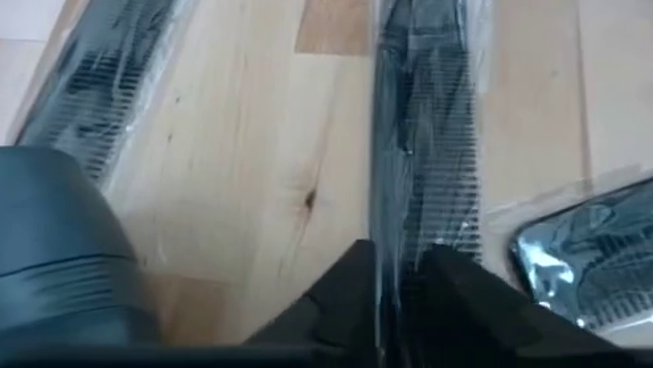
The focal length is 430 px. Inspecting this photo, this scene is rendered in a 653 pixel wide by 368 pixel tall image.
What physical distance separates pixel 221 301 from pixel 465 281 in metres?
0.048

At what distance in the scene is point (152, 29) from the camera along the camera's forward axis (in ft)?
0.351

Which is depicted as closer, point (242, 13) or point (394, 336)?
point (394, 336)

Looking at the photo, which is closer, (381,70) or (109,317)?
(109,317)

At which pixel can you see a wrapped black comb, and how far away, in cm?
(424, 143), 8.9 cm

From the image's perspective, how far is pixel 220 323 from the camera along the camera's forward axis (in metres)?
0.089

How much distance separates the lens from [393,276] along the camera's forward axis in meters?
0.083

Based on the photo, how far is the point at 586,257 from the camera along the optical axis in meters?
0.081

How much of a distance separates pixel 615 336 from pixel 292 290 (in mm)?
63

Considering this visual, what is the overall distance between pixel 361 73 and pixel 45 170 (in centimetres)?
6.3

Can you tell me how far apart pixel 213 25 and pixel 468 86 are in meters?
0.062

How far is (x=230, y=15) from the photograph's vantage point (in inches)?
4.14

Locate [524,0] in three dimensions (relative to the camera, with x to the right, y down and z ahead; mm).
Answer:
(46, -43, 96)

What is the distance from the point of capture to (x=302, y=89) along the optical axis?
0.098 meters

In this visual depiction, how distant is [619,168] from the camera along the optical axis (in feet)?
0.281

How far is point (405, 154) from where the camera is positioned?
0.290 ft

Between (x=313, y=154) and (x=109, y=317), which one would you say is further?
(x=313, y=154)

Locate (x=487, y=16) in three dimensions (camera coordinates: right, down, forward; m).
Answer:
(0.037, -0.038, 0.096)
